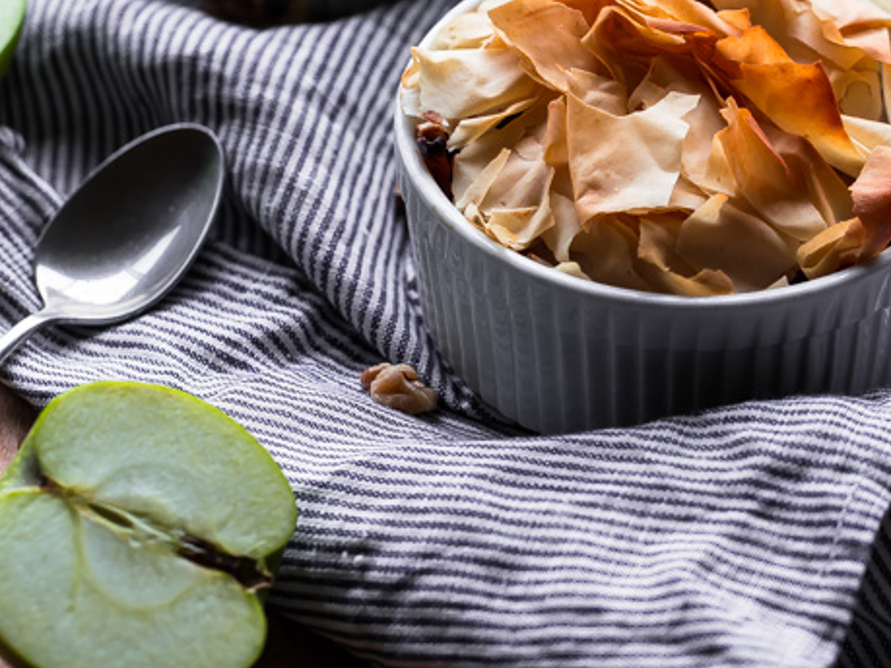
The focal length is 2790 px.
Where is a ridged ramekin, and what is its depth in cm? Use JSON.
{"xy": [676, 334], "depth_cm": 44.7}
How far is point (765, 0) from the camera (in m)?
0.469
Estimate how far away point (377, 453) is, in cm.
46.1
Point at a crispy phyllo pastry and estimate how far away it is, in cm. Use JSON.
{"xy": [692, 103], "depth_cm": 45.5}
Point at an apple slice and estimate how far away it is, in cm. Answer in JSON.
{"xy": [129, 546], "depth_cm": 43.4}
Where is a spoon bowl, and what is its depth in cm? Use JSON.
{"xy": [131, 228], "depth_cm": 51.4}
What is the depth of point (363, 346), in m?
0.503
